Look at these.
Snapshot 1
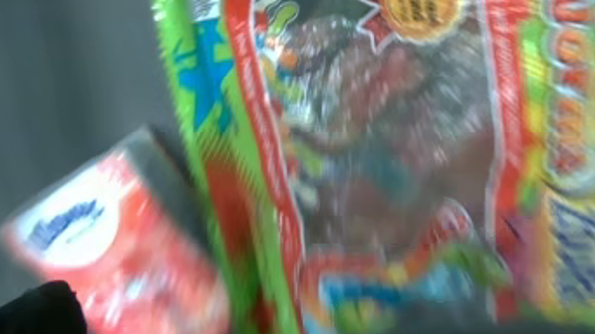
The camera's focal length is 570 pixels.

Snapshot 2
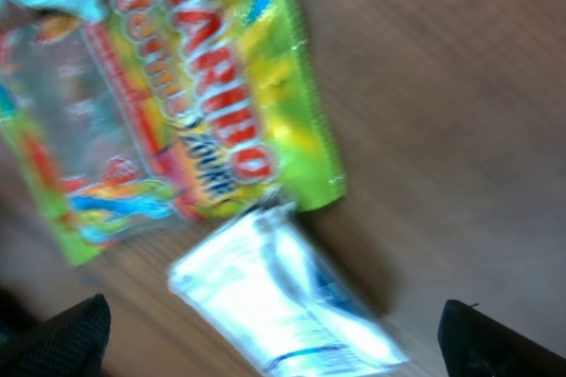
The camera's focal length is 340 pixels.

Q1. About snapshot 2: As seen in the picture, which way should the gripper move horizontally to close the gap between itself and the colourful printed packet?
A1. left

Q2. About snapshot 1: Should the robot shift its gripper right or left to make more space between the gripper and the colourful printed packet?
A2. left

